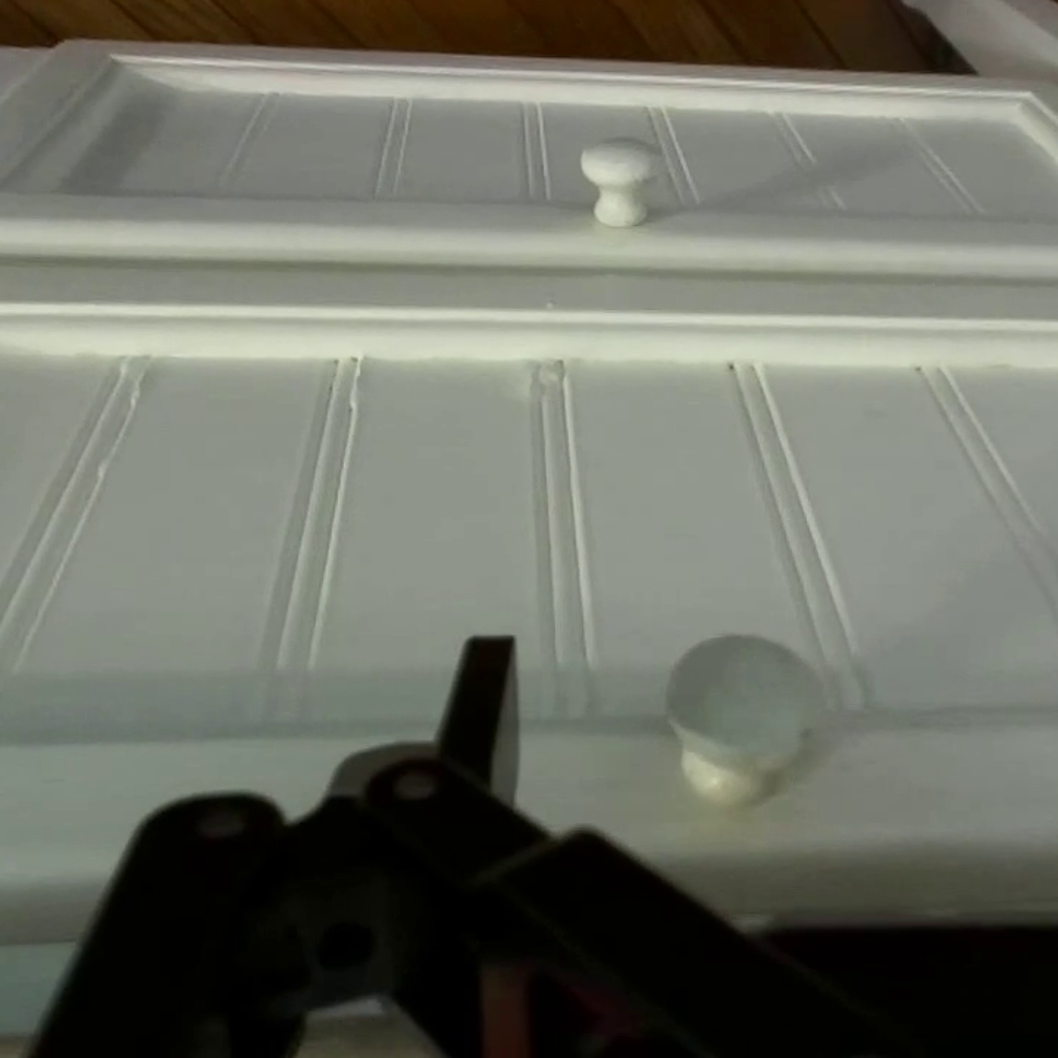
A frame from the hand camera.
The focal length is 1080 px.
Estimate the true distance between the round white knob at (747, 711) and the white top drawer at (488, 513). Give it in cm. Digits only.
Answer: 9.9
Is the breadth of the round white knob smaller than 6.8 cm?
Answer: Yes.
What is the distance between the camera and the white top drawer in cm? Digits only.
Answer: 25.2
